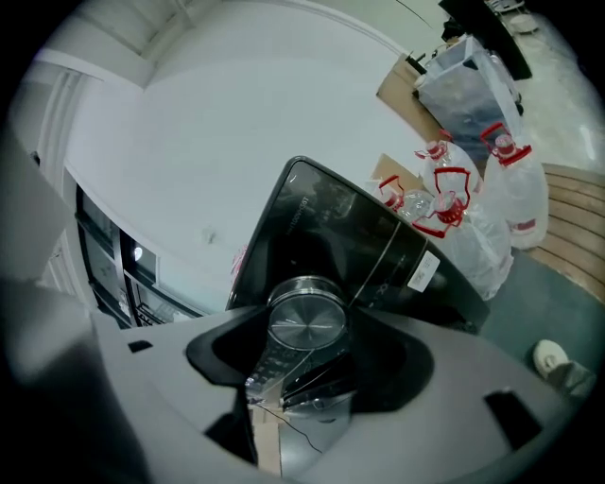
What is the distance between the camera and the white sticker at pixel x=425, y=271? Round it.
Answer:
~11 cm.
If you measured from the camera, would the spot at x=353, y=249 or the spot at x=244, y=155 be closer?
Answer:
The spot at x=353, y=249.
Tell me the distance from the viewpoint to the spot at x=413, y=123. Round it.
Answer:
~68 cm.
Camera distance of the spot at x=394, y=200? Round it.
Answer:
~48 cm.
Is the spot at x=354, y=302 less than 20 cm away from where the picture was taken? (yes/no)
Answer:
Yes.
How far would I have to move to get from the spot at x=354, y=302 to the white sticker at pixel x=425, y=271 in a straight line? Round it.
Answer:
~8 cm.
